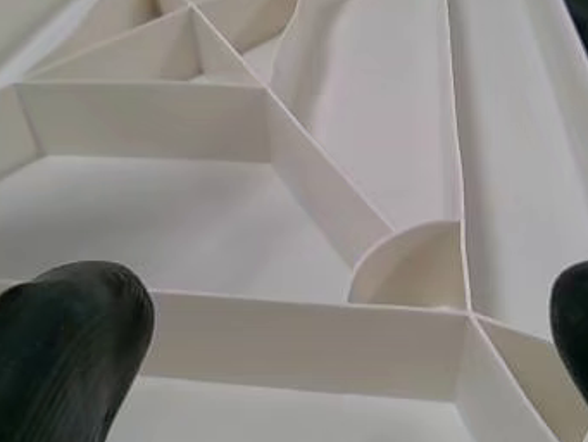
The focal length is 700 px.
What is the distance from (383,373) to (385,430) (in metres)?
0.013

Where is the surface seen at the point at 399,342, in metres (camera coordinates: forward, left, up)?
(0.157, -0.024, -0.027)

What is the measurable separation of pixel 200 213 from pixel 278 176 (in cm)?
3.1

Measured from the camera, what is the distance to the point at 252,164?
0.813 feet

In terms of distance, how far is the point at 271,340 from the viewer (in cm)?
15.8

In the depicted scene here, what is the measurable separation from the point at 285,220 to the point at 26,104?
105 millimetres

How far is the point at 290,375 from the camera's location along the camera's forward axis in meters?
0.163

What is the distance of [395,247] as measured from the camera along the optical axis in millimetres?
176

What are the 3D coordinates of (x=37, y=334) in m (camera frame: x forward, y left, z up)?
(0.072, 0.027, -0.012)

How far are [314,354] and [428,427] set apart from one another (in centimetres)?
3.0

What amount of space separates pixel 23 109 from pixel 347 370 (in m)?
0.160

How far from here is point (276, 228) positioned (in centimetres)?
21.9

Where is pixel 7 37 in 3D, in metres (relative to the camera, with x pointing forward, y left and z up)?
(0.329, 0.135, 0.087)

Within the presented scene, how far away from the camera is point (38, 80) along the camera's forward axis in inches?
9.91

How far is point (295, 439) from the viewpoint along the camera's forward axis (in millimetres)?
154

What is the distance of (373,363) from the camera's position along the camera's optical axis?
15.9 cm

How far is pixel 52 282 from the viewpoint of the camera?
8.6cm
